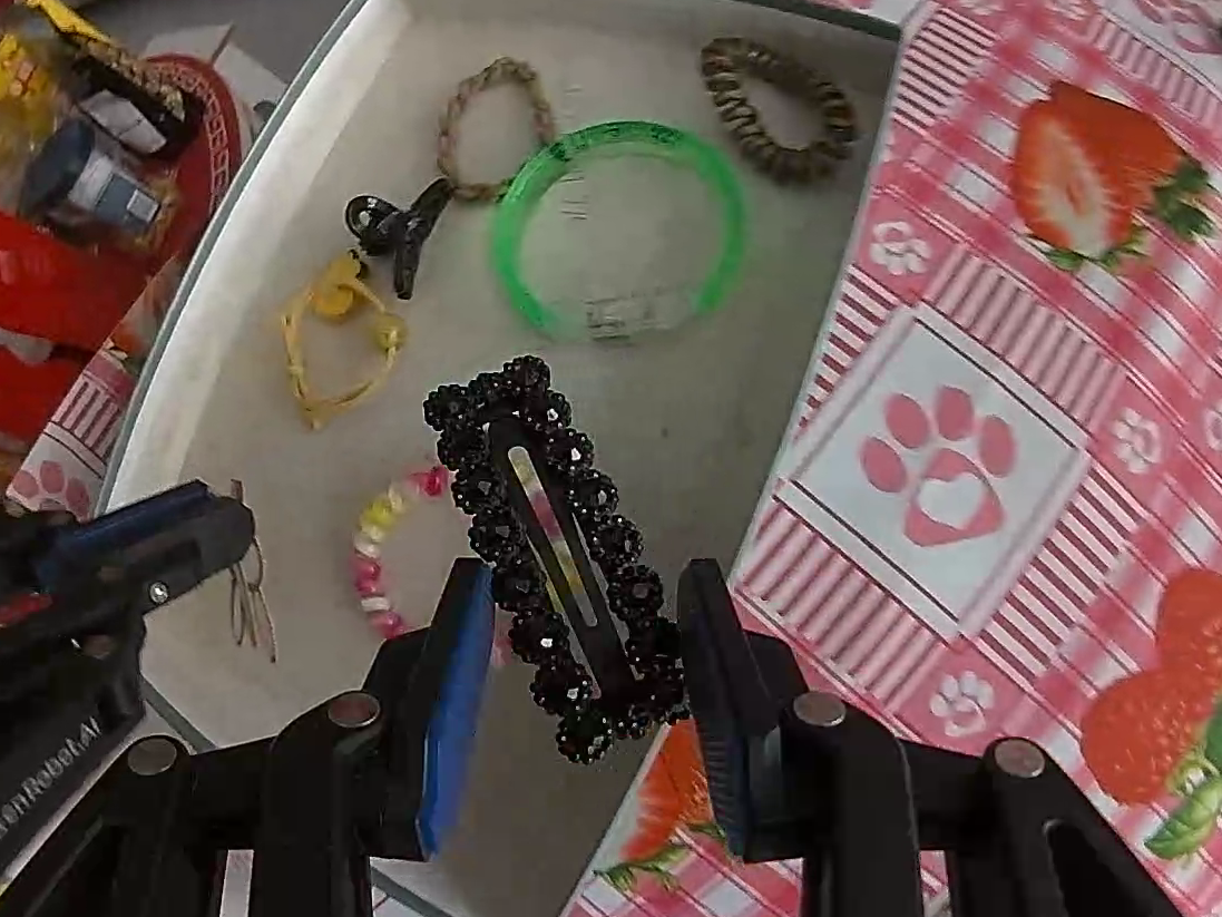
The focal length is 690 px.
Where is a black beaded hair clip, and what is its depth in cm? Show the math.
Position in the image: (529, 486)
Edge pixels: (489, 372), (636, 738)
Apparent span = sqrt((636 - 489)^2 + (738 - 372)^2) = 394 px
True span: about 7.6 cm
Depth = focal length * true span / apparent span = 690 * 7.6 / 394 = 13.3 cm
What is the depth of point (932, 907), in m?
0.15
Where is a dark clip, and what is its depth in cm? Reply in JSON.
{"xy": [387, 230], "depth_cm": 23.1}
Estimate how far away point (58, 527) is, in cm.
14.8
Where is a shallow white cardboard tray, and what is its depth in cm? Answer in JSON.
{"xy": [690, 410], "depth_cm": 20.1}
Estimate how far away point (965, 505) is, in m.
0.17
